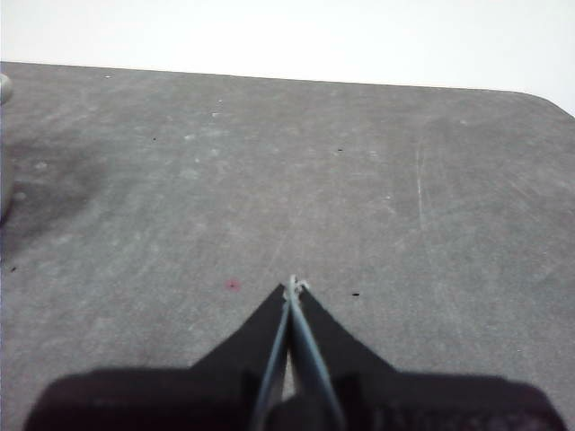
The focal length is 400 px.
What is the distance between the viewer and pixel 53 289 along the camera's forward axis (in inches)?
11.19

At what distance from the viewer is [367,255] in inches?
13.08

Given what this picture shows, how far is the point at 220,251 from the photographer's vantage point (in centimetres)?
32.8

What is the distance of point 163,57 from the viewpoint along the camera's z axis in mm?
719

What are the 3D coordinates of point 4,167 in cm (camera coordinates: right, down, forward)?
(-24.2, -3.9, 34.0)

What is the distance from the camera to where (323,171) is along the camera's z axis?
1.477 feet

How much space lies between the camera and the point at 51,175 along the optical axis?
410 mm

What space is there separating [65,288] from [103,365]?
0.078 meters

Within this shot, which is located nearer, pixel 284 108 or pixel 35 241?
pixel 35 241

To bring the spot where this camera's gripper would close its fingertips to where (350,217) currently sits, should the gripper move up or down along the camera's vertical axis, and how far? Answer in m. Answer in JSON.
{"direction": "up", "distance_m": 0.023}

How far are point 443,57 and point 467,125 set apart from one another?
0.186m

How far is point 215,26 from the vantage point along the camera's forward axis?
686mm

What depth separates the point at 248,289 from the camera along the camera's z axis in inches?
11.58

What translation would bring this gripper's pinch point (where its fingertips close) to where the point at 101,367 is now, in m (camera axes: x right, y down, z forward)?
(-0.112, 0.063, 0.103)

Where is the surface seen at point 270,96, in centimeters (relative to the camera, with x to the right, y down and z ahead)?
(-3.8, -18.9, 65.0)

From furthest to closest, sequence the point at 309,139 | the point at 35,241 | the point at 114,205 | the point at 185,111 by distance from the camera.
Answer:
the point at 185,111
the point at 309,139
the point at 114,205
the point at 35,241

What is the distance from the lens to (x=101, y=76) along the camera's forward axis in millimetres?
684

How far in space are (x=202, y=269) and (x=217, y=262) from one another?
14 millimetres

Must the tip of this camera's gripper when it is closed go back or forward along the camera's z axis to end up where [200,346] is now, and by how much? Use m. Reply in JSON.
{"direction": "forward", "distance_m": 0.119}

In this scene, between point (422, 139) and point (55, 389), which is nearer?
point (55, 389)

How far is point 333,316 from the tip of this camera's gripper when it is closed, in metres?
0.153

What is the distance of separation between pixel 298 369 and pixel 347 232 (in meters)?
0.257

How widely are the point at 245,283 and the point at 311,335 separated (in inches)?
8.31

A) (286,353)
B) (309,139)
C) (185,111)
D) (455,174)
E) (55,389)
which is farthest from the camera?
(185,111)

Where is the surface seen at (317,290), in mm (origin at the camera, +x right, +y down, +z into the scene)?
(17, 56, 297)

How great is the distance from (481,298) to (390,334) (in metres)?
0.081

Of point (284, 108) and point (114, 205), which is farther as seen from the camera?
point (284, 108)
